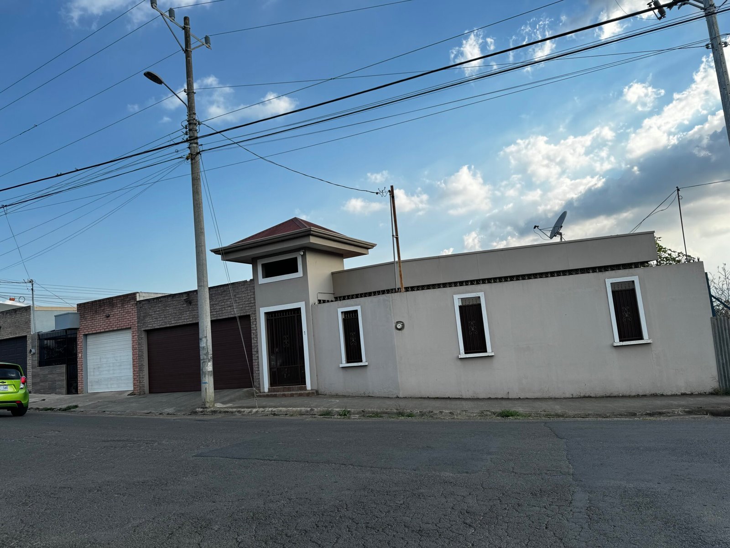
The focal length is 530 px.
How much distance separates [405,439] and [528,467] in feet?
7.80

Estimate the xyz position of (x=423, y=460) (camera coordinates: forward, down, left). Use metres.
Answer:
(6.50, 2.26, -0.71)

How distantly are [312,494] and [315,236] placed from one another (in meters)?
10.9

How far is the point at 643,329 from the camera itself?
1257cm

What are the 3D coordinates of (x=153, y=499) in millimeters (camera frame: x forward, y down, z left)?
(5320, 2241, 2104)

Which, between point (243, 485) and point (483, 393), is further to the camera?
point (483, 393)

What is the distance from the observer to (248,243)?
16234 mm

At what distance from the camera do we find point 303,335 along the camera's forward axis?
51.9 ft

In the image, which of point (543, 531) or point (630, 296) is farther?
point (630, 296)

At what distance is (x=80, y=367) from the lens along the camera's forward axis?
22172mm

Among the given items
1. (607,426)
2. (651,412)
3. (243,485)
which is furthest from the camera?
(651,412)

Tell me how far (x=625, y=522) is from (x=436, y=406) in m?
8.03

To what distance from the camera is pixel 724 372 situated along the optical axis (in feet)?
39.6

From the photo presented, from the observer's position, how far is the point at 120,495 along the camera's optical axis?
5.54 meters

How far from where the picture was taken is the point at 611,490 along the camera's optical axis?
16.4ft

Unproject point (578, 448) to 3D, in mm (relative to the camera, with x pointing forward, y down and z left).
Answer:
(6859, 2239, -2737)

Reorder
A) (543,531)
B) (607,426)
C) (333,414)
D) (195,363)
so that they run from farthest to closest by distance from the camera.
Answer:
(195,363)
(333,414)
(607,426)
(543,531)

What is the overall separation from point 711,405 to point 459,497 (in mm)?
8271

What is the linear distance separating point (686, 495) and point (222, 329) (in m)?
15.7

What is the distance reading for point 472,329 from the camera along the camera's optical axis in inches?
537

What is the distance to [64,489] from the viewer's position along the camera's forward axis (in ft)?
19.4

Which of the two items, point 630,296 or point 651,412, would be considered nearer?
point 651,412

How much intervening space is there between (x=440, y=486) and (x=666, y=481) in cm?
221
